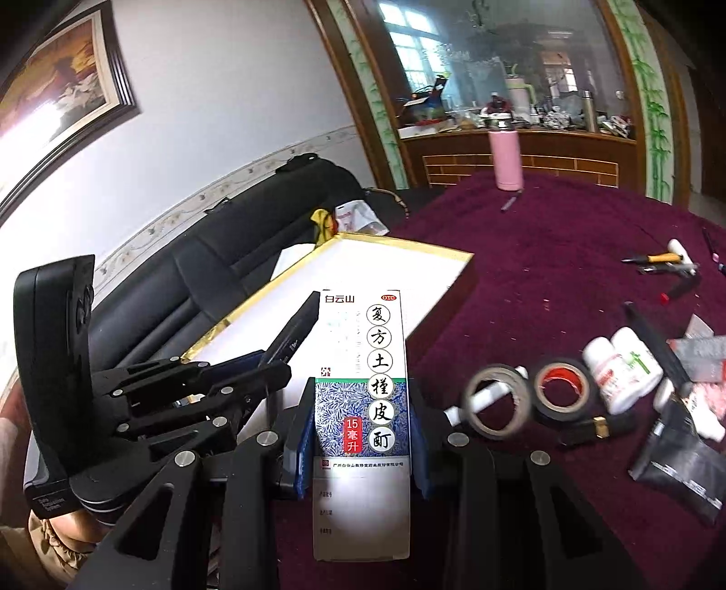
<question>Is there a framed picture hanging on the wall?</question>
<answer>Yes, a framed picture hangs on the wall at the upper left.</answer>
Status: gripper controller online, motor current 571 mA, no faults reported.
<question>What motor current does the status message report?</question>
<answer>The reported motor current is 571 mA.</answer>
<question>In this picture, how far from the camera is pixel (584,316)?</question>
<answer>0.223 m.</answer>
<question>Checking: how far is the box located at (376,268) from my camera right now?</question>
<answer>0.355 m.</answer>
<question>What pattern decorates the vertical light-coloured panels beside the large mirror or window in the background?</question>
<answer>Green bamboo</answer>
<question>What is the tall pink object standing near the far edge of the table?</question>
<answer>It is a pink bottle.</answer>
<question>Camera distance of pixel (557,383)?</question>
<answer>0.187 m.</answer>
